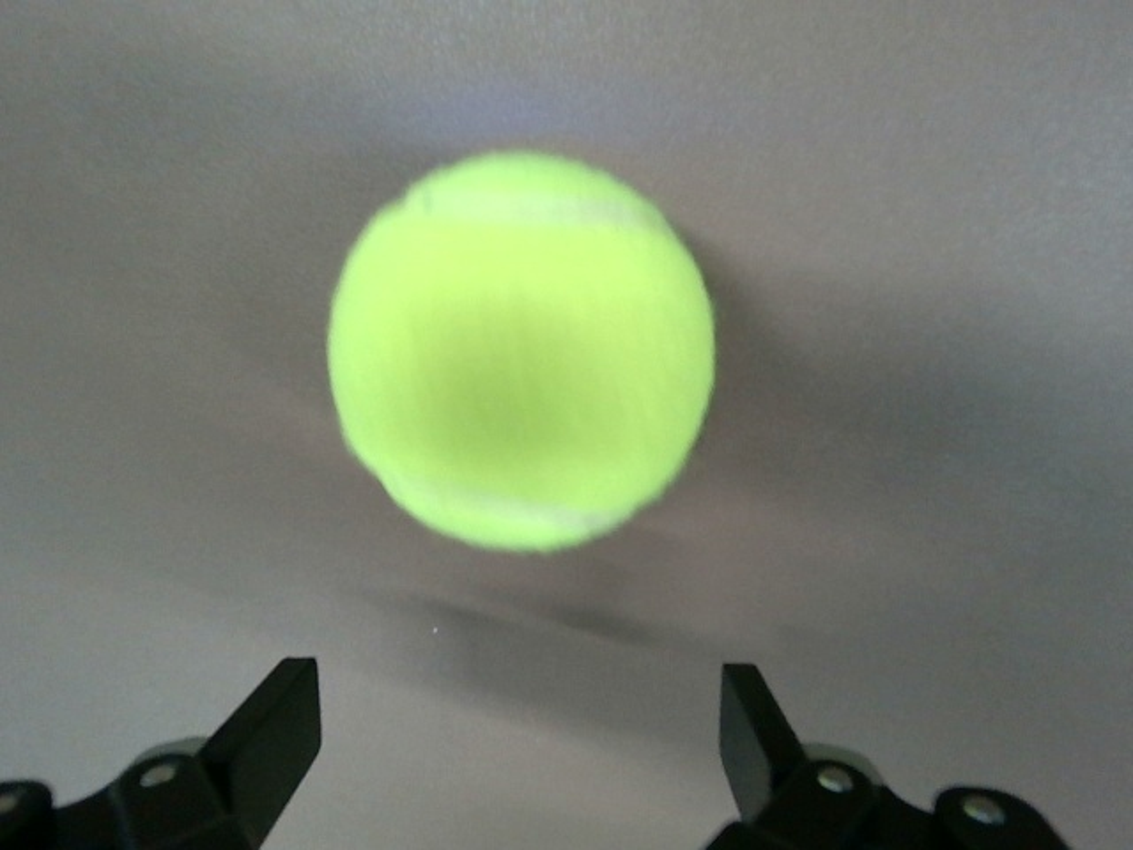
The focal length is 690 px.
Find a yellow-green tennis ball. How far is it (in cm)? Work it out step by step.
Pixel: (521, 346)
Opposite edges: (520, 153), (520, 549)
Size in pixels = 549 − 153 = 396 px
Physical size ≈ 8.2 cm
Distance from the camera = focal length × physical size ÷ size in pixels = 690 × 8.2 ÷ 396 = 14.3 cm
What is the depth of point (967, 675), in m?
0.167
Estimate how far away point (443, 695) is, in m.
0.189
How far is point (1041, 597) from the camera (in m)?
0.158
